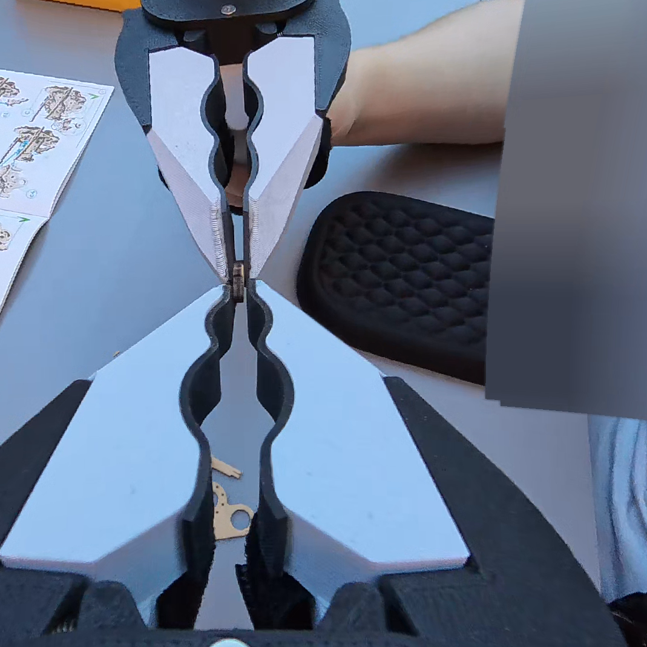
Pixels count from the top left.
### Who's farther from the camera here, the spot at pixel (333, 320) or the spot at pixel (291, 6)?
Of the spot at pixel (333, 320) and the spot at pixel (291, 6), the more distant from the viewpoint is the spot at pixel (333, 320).

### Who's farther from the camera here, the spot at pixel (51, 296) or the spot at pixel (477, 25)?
Of the spot at pixel (51, 296) and the spot at pixel (477, 25), the more distant from the viewpoint is the spot at pixel (477, 25).

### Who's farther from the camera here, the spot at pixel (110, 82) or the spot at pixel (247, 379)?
Of the spot at pixel (110, 82) and the spot at pixel (247, 379), the more distant from the viewpoint is the spot at pixel (110, 82).

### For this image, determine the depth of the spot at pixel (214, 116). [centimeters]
The depth of the spot at pixel (214, 116) is 18.4 cm.

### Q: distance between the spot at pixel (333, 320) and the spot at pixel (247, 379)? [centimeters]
The spot at pixel (333, 320) and the spot at pixel (247, 379) are 6.6 cm apart.

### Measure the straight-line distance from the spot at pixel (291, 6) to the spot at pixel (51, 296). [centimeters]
Measured in 3D, the distance from the spot at pixel (291, 6) to the spot at pixel (51, 296) is 22.5 cm.

